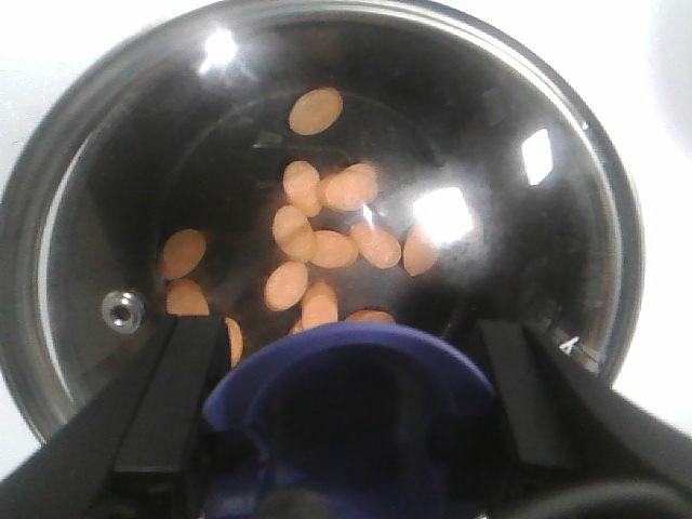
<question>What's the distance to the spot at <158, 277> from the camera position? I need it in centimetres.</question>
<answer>It's roughly 24.0 cm from the lens.</answer>
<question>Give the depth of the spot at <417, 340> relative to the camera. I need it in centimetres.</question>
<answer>It's roughly 7.4 cm from the lens.</answer>
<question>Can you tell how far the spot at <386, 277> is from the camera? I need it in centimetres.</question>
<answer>The depth is 25.1 cm.</answer>
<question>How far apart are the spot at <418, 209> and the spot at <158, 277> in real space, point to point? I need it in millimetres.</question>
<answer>roughly 122 mm</answer>
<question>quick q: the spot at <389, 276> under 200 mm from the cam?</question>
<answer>no</answer>
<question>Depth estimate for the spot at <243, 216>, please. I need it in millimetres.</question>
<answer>Depth: 245 mm.</answer>
